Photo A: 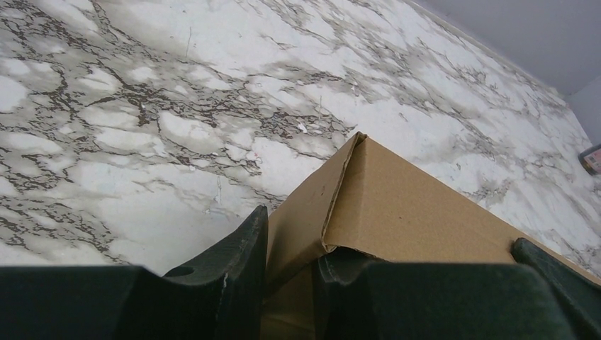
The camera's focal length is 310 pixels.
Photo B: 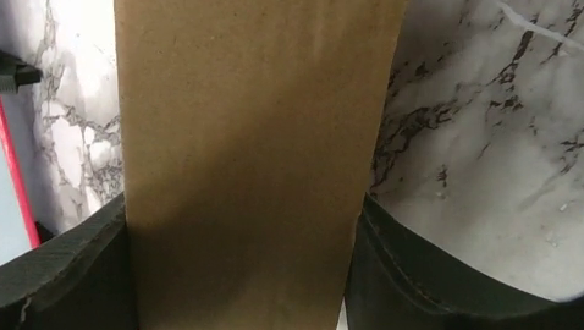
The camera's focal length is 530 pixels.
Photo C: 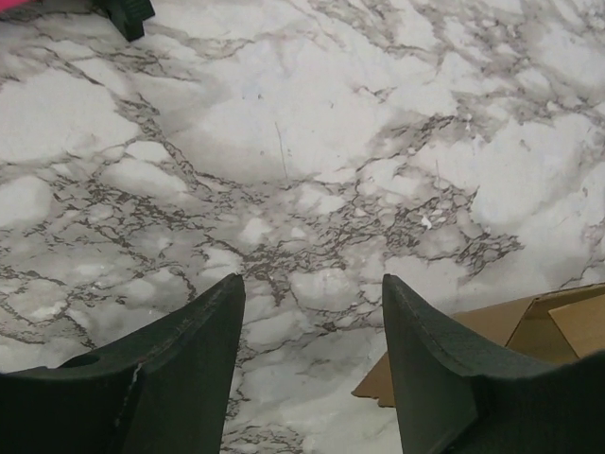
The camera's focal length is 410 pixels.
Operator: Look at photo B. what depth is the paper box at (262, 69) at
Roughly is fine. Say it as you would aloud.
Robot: Four inches.
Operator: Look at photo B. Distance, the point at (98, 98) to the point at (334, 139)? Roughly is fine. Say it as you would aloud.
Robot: Nine inches.
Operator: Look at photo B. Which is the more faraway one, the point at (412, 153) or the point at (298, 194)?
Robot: The point at (412, 153).
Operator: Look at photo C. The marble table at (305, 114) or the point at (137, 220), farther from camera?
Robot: The marble table at (305, 114).
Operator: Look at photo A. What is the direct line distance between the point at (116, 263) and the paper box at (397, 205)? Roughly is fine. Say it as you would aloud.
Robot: Five inches.
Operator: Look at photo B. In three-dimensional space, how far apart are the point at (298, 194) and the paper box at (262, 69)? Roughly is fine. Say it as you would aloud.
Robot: One inch.
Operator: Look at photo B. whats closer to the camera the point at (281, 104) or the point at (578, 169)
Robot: The point at (281, 104).
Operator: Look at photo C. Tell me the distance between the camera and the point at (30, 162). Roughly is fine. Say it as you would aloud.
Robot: Seven inches.
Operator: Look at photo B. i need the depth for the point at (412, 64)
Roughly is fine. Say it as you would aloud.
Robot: Seven inches.
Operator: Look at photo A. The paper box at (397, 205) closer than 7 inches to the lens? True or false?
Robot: True.
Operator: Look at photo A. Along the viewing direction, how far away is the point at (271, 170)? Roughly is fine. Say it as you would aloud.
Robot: Eight inches.
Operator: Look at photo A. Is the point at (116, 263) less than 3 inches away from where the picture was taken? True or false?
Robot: False.
